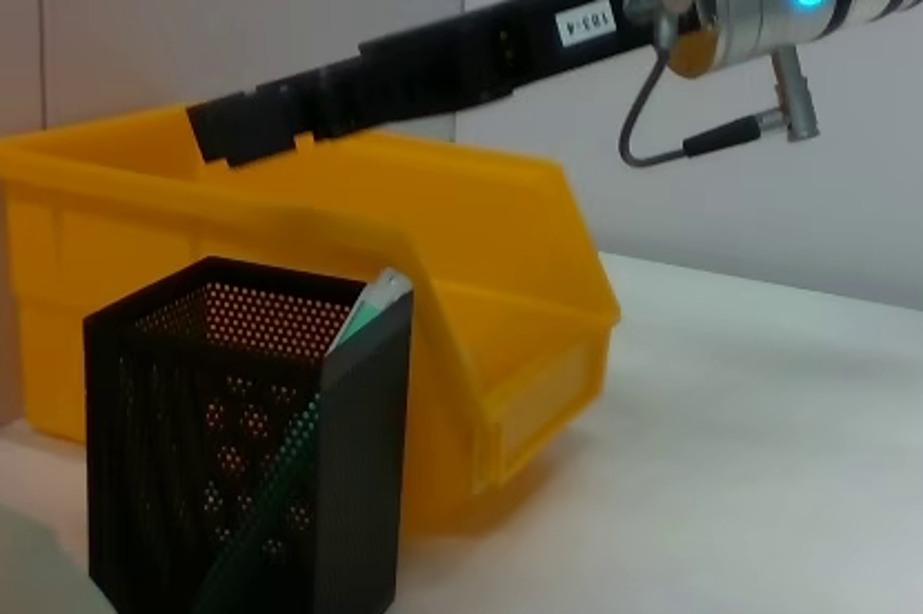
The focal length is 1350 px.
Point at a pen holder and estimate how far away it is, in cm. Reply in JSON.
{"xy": [243, 439], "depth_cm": 36.9}
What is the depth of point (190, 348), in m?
0.364
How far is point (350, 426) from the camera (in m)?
0.383
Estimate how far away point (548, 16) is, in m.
0.384
